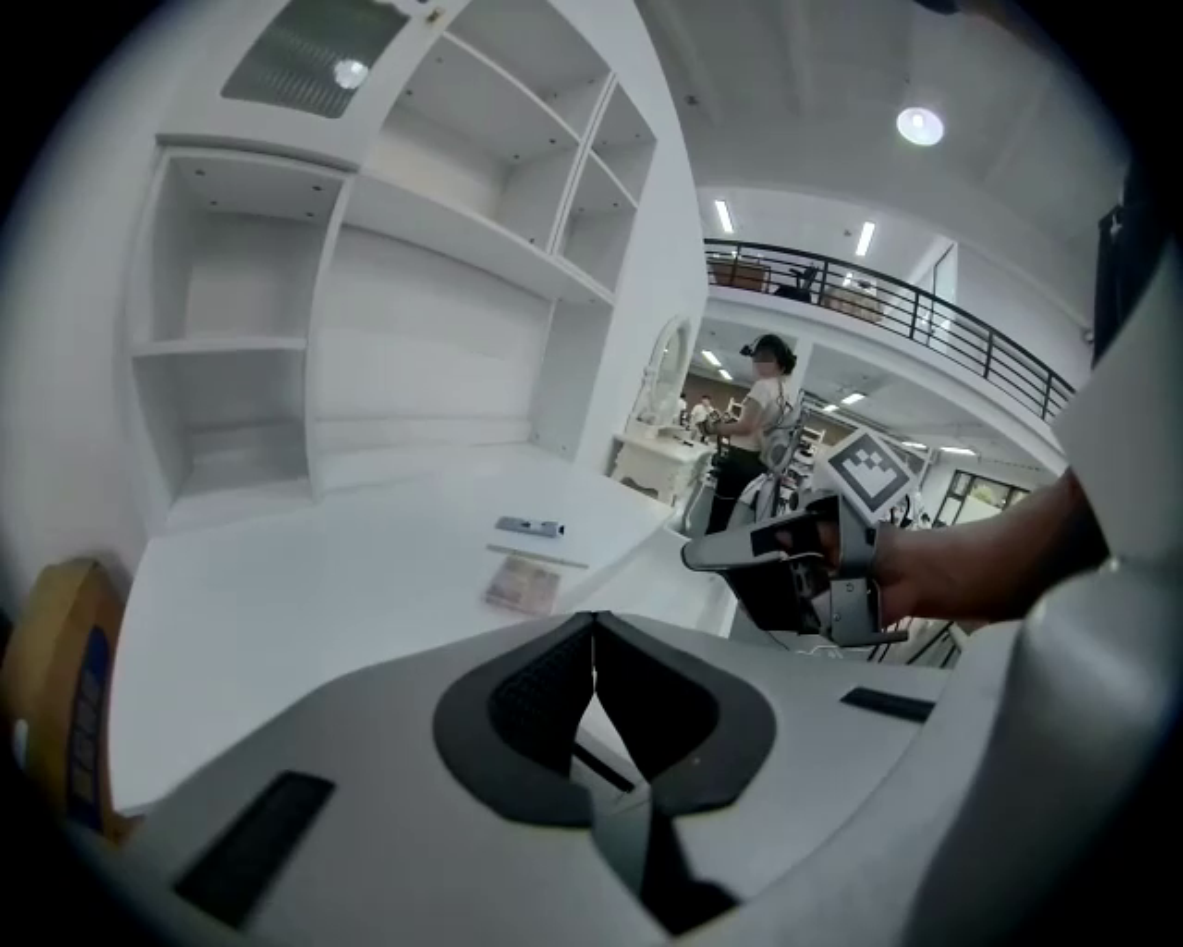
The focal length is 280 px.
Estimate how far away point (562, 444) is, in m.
0.946
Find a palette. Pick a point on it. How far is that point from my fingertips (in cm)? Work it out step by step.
Where the fingertips would meet: pixel (609, 604), depth ≈ 11.0 cm
Palette: pixel (525, 589), depth ≈ 34.3 cm
Ahead = object depth - fingertip depth = 34.3 - 11.0 = 23.3 cm
Right of the fingertips ≈ -9.1 cm
Down from the fingertips ≈ 9.3 cm
Distance = sqrt(ahead^2 + right^2 + down^2) = sqrt(23.3^2 + (-9.1)^2 + 9.3^2) = 26.7 cm
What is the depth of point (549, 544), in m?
0.449
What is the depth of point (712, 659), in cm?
6.2
